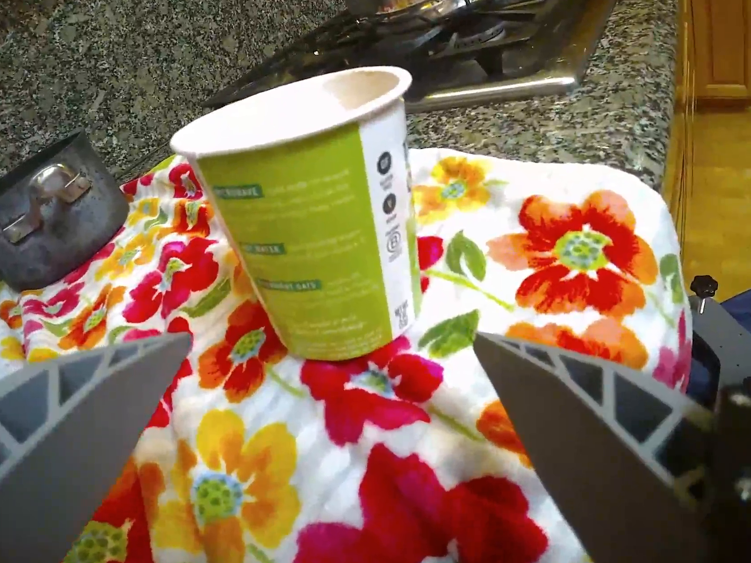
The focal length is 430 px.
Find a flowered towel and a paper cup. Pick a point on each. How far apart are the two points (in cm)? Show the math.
Flowered towel: pixel (352, 511), depth ≈ 12.5 cm
Paper cup: pixel (301, 168), depth ≈ 12.3 cm
Offset in the image plane ≈ 10.4 cm
Depth offset = 12.5 − 12.3 = 0.2 cm
Total distance = √(offset in the image plane² + depth offset²) = √(10.4² + 0.2²) = 10.4 cm
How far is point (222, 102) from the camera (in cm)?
63.0
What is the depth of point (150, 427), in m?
0.180
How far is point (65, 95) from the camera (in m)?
0.549
